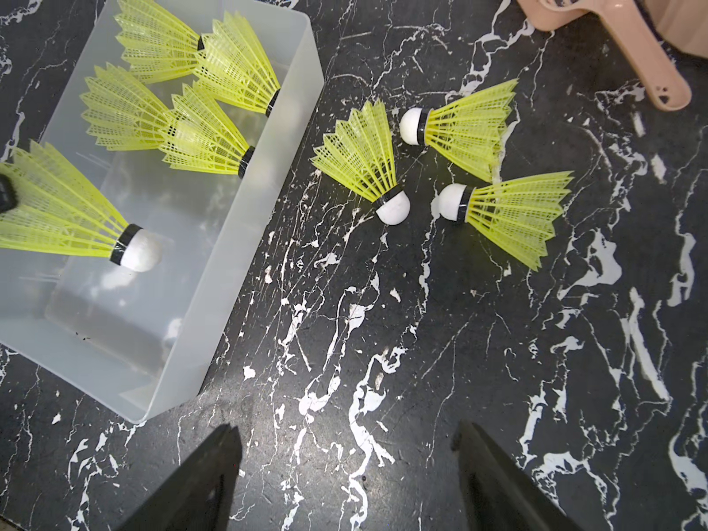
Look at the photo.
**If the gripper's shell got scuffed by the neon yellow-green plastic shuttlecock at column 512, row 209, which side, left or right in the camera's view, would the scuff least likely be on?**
Left

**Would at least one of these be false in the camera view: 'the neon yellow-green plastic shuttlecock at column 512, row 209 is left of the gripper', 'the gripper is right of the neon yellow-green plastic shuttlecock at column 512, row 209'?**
Yes

